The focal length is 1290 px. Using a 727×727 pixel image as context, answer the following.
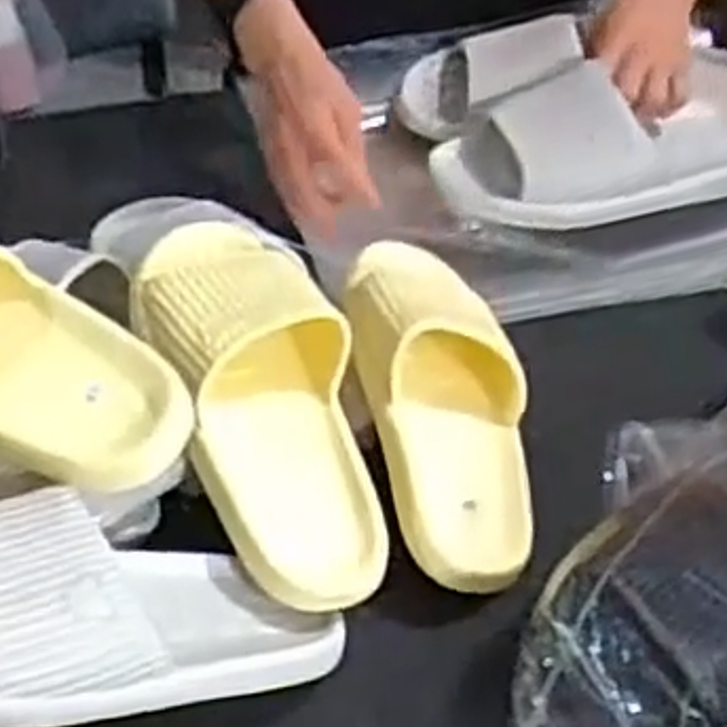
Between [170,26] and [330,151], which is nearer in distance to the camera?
[330,151]

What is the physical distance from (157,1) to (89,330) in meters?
1.001

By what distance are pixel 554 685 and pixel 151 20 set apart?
46.09 inches

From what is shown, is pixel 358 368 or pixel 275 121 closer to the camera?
pixel 358 368

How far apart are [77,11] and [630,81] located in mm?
854

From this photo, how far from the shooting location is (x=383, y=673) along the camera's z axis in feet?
2.357

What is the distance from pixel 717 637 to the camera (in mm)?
631

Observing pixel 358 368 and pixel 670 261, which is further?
pixel 670 261

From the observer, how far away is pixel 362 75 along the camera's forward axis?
3.722 feet

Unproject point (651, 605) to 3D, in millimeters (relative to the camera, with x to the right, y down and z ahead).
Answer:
(150, 125, 656)

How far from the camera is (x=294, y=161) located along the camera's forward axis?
914 mm

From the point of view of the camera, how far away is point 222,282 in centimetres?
77.7

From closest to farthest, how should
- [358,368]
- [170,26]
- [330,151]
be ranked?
1. [358,368]
2. [330,151]
3. [170,26]

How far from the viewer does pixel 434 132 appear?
39.28 inches

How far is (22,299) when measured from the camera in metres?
0.700

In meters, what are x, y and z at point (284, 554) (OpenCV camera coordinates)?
(-0.044, 0.107, 0.716)

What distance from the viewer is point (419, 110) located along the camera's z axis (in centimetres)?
102.4

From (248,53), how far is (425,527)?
1.212 ft

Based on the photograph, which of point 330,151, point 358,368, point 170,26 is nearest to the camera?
point 358,368

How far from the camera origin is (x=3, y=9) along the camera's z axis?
1.494 m

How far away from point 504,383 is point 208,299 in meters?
0.198

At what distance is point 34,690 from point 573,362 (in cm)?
47.1

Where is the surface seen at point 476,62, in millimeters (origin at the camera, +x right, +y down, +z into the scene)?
(88, -229, 1020)
